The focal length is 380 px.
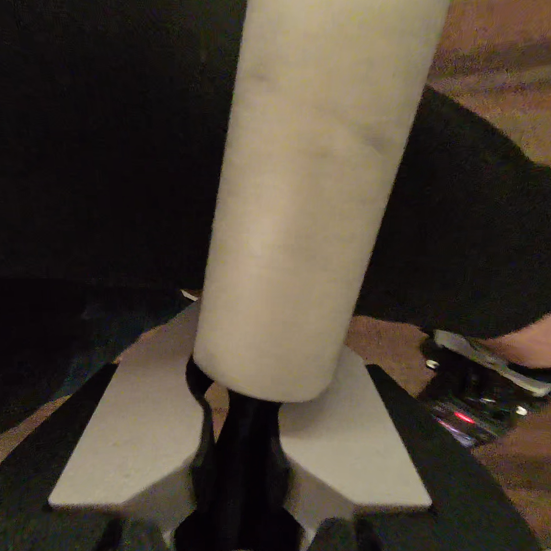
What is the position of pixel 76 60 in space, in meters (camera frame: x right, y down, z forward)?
(-0.035, -0.037, 0.070)

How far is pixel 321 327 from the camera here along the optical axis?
0.07 m

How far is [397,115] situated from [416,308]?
104 millimetres

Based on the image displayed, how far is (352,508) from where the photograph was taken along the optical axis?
5.9 cm

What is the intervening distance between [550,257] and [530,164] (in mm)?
34

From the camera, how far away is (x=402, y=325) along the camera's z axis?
128.4 cm

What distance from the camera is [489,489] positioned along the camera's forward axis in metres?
0.07

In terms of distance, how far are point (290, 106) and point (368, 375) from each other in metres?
0.06

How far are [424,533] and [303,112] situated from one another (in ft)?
0.22

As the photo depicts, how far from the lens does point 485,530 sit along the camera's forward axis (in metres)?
0.06

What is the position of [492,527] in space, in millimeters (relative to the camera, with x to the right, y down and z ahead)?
(35, 41, 59)

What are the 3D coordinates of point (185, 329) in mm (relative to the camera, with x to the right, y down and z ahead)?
(-26, 16, 103)

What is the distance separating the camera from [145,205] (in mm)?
87

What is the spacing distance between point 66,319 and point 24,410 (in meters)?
0.09

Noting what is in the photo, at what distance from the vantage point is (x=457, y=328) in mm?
177

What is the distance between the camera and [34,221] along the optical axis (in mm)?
80

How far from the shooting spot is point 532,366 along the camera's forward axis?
20.7cm
